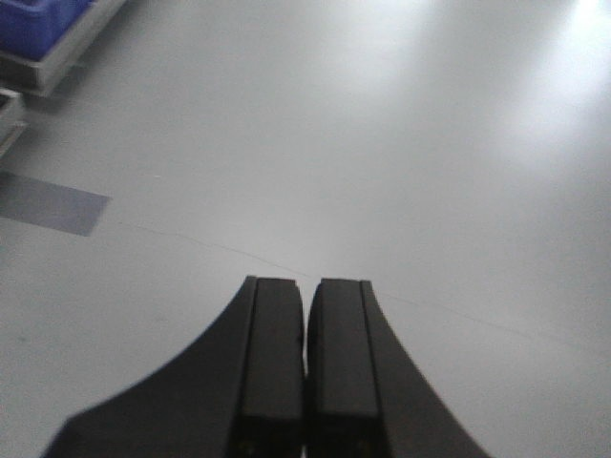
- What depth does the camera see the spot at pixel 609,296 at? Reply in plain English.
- Estimated at 123 cm.
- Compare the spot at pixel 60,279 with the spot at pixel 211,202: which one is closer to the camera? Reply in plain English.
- The spot at pixel 60,279 is closer.
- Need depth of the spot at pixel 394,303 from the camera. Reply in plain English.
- Around 116 cm.
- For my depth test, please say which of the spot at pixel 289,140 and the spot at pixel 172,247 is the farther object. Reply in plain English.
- The spot at pixel 289,140 sits farther back.
